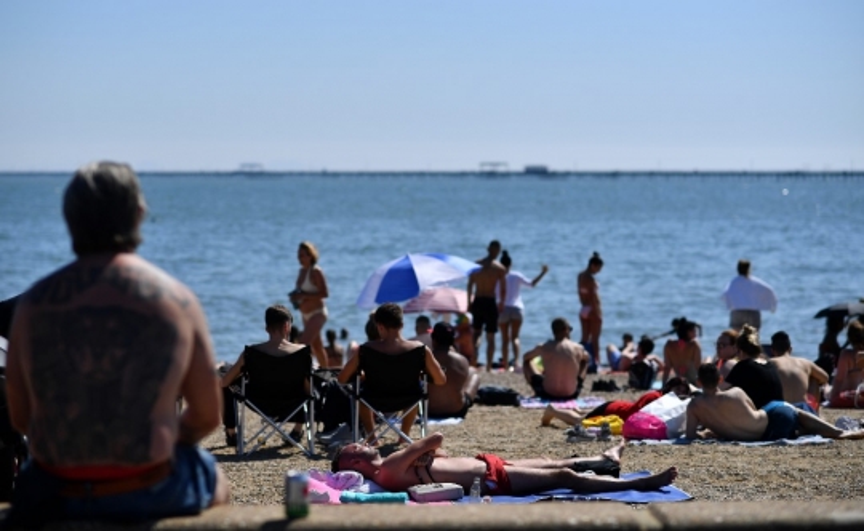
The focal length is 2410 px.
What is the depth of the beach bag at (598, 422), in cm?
1754.7
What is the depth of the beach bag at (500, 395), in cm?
2145.3
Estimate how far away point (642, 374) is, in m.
24.406
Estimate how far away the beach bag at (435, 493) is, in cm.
1153.1
